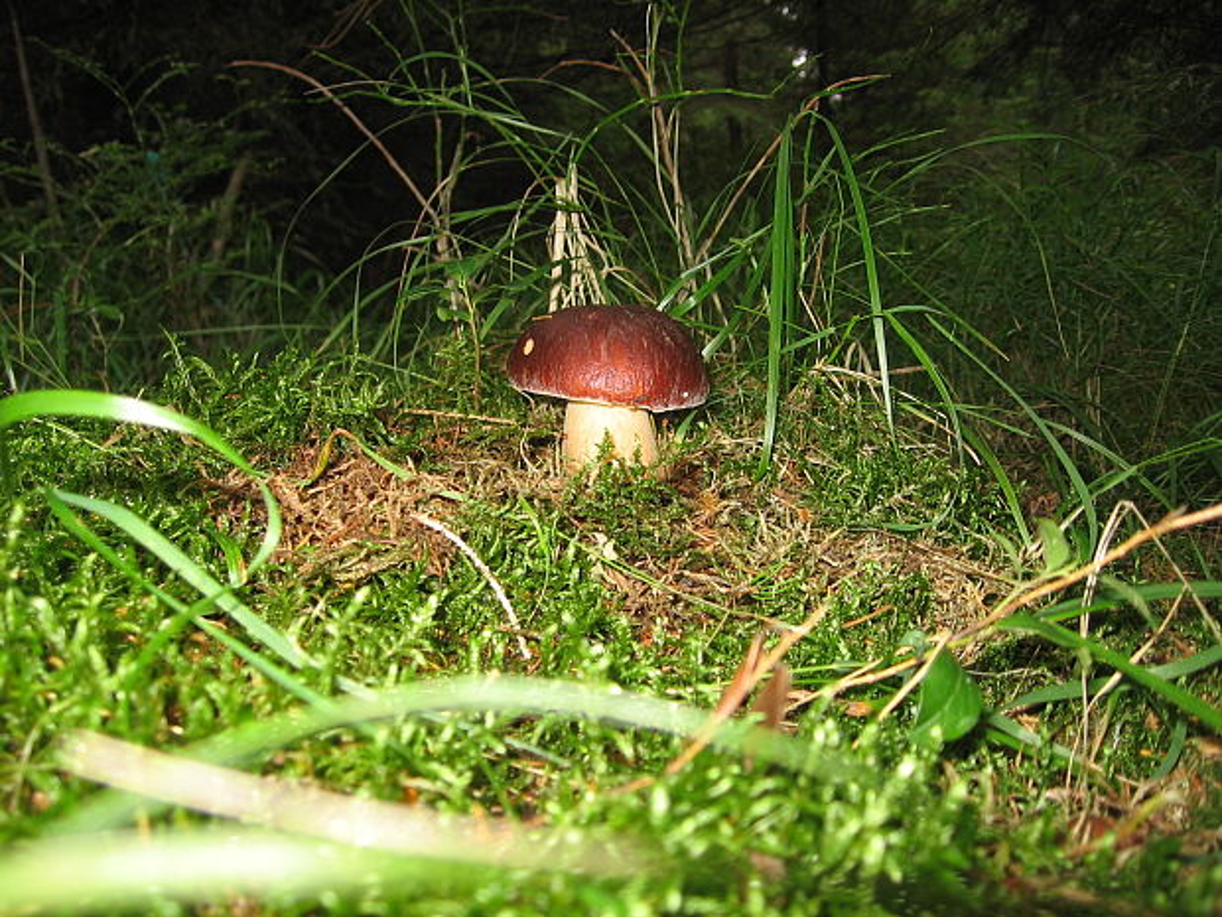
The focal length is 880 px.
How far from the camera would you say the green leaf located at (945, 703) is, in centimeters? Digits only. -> 24.0
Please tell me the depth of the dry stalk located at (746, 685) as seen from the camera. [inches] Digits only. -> 8.4
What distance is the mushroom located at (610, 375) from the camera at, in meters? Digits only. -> 0.360
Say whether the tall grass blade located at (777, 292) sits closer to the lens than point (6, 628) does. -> no
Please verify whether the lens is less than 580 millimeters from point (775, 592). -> yes
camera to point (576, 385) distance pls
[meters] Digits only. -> 0.361
